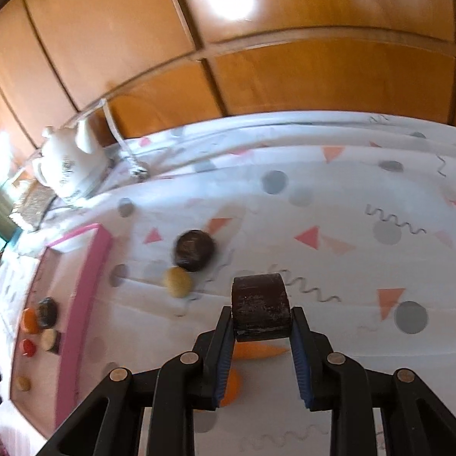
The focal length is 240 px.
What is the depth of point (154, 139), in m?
0.39
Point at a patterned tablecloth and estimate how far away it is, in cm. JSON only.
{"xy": [401, 259], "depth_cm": 18.7}
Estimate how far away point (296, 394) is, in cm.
14.7
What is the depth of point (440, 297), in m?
0.16
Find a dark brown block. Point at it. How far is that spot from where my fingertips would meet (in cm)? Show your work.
Where the fingertips would meet: at (264, 315), depth: about 12.9 cm
Dark brown block: at (261, 307), depth: about 11.3 cm
Ahead = object depth - fingertip depth = 11.3 - 12.9 = -1.6 cm
Right of the fingertips: about -0.1 cm
Down from the fingertips: about -0.9 cm
Straight-line distance = sqrt(ahead^2 + right^2 + down^2) = sqrt((-1.6)^2 + (-0.1)^2 + (-0.9)^2) = 1.8 cm
